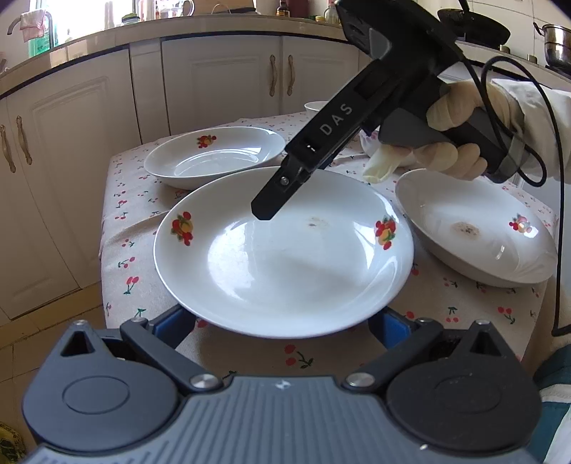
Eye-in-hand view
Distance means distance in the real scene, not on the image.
Q: distance between the point at (182, 193) and the point at (298, 84)?
A: 71.8 cm.
Q: distance between the point at (323, 132) and the point at (109, 216)?
A: 24.9 cm.
Q: distance between the point at (166, 97) and the point at (404, 324)?
A: 74.7 cm.
Q: Compare the depth of the point at (404, 324) and the point at (166, 97); which is closer to the camera?
A: The point at (404, 324).
Q: Please tell me the depth of the point at (384, 156) as seen from the camera.
A: 17.4 cm.
Q: distance from camera to the point at (109, 216)?
A: 25.0 cm.
Q: Can you tell how far the point at (298, 84) is from the camera?
A: 79.0 cm.
Q: How far is the point at (182, 193) from where the picture was taken?
A: 27.8 cm.
